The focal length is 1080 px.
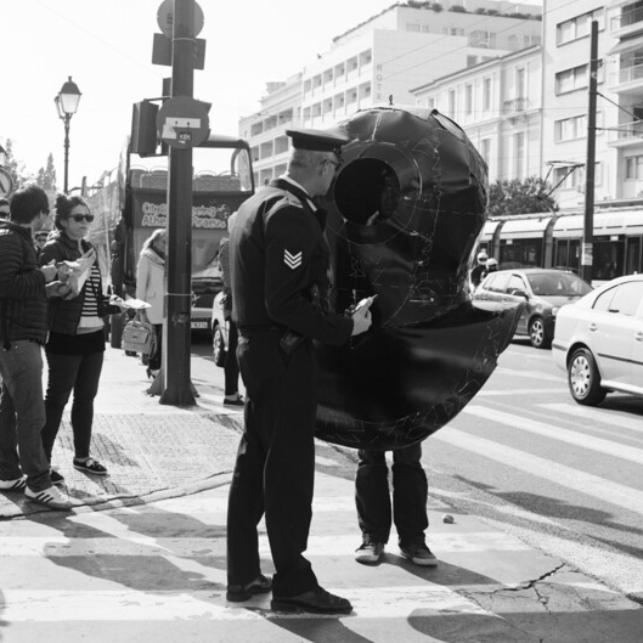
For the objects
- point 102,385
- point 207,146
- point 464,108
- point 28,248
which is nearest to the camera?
point 28,248

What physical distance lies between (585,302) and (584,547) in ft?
21.6

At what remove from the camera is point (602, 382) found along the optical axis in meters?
11.4

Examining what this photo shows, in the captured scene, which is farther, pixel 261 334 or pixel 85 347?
pixel 85 347

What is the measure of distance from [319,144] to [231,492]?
1466 millimetres

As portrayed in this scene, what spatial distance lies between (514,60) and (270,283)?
60461 millimetres

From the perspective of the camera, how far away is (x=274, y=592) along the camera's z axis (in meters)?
4.38

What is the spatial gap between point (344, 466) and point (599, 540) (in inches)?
89.3

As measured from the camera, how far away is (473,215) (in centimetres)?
477

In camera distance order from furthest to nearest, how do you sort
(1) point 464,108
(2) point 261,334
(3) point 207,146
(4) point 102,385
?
(1) point 464,108 > (3) point 207,146 > (4) point 102,385 > (2) point 261,334

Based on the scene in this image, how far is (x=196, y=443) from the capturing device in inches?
328

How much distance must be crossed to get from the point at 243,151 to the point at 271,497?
16046mm

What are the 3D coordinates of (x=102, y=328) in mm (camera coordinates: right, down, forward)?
(-1381, 46, 6825)

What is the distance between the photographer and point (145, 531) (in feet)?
18.8

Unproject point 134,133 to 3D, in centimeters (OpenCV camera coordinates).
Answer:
(-181, -182, 1045)

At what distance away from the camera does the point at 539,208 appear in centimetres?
4627

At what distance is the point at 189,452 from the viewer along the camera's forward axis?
26.1ft

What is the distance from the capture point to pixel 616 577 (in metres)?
5.16

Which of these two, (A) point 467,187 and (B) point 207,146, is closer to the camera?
(A) point 467,187

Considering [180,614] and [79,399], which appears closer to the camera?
[180,614]

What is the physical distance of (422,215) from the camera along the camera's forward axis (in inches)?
185

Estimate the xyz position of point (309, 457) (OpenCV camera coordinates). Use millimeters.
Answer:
(-49, 546, 4347)

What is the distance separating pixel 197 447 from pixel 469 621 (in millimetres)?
4089
